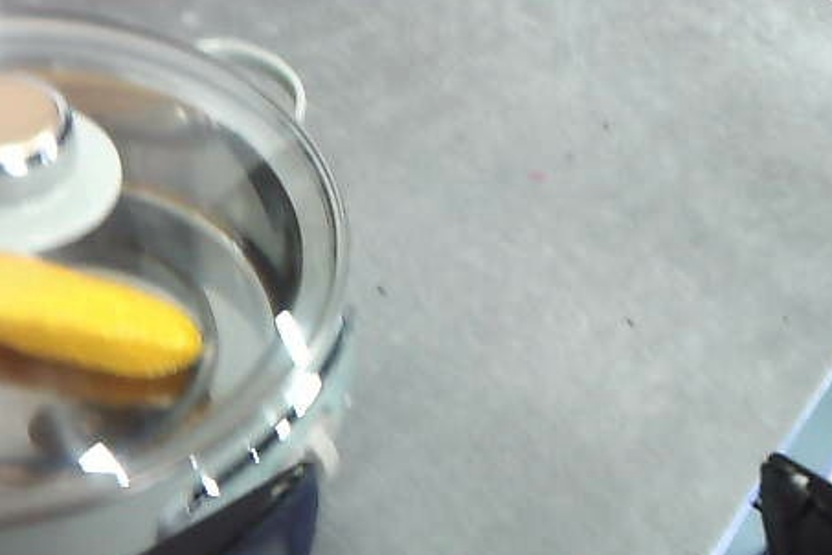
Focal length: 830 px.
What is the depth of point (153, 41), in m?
0.385
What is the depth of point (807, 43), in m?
0.806
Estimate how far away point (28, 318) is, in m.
0.311
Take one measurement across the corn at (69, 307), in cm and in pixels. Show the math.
Real span: about 3.8 cm
Endpoints: (58, 360), (78, 271)
Span in the image = sqrt((78 - 58)^2 + (360 - 271)^2) = 91 px
